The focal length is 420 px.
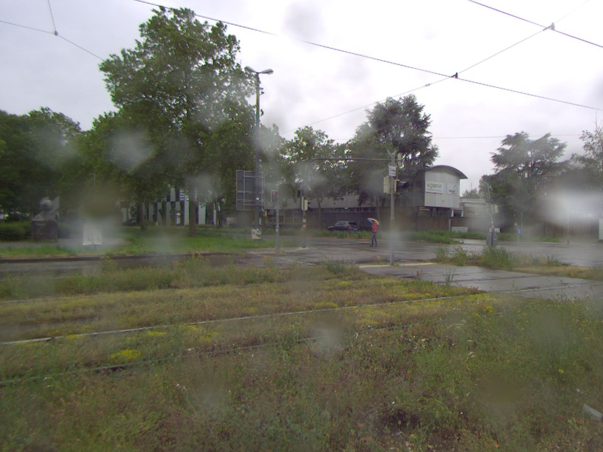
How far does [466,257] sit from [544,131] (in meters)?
71.0

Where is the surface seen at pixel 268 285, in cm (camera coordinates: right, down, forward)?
(-67, 119, 898)

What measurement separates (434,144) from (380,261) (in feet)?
149

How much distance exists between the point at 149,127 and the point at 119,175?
7119 mm

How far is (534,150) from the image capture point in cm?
7188

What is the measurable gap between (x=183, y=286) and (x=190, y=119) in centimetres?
2633

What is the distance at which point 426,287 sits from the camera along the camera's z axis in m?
8.80

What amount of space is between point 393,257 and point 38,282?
390 inches

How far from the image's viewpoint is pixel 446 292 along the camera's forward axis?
789 centimetres

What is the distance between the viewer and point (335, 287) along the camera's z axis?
27.4 feet

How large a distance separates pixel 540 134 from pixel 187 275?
79696mm

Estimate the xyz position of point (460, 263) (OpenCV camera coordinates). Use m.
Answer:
(5.34, 1.20, 13.77)

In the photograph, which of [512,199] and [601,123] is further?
[512,199]

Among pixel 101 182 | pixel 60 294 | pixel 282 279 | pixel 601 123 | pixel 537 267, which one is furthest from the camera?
pixel 101 182

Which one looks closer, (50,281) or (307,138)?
(50,281)

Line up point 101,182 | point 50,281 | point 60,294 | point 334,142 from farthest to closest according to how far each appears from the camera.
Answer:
point 334,142
point 101,182
point 50,281
point 60,294

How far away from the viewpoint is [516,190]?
47440 mm

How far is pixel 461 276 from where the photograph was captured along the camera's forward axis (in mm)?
10737

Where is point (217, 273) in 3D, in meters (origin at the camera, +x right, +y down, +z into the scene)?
(-1.96, 1.07, 10.26)

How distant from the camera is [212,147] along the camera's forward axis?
32.1 m

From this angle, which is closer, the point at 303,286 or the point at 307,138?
the point at 303,286

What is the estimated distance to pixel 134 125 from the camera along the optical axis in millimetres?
34908

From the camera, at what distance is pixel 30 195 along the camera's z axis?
4851cm
